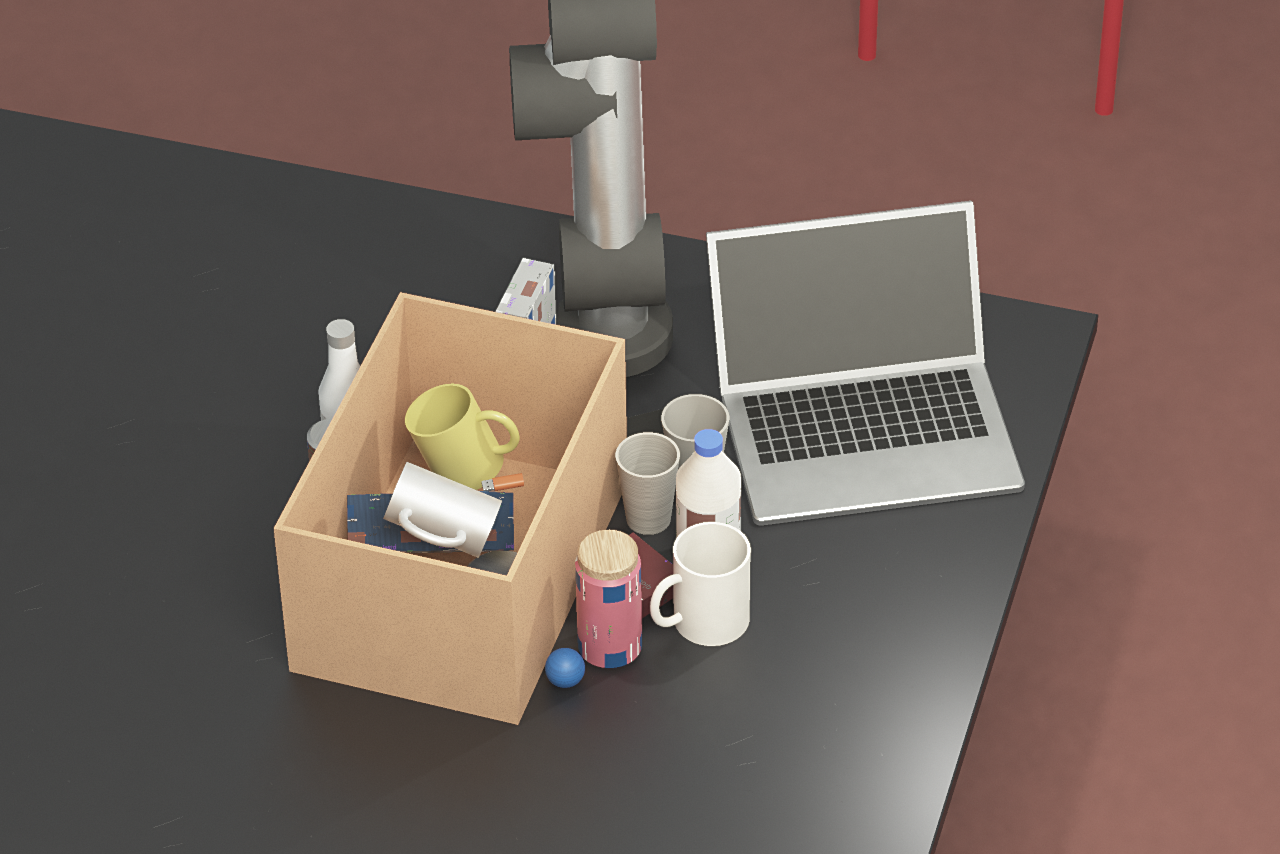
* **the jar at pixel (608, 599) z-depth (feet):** 13
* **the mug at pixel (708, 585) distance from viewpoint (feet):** 14
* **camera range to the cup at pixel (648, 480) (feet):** 14
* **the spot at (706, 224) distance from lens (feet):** 19
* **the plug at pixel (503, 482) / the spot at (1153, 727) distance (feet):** 4
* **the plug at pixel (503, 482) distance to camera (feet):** 14
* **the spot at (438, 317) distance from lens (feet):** 14
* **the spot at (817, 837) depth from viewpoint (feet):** 13
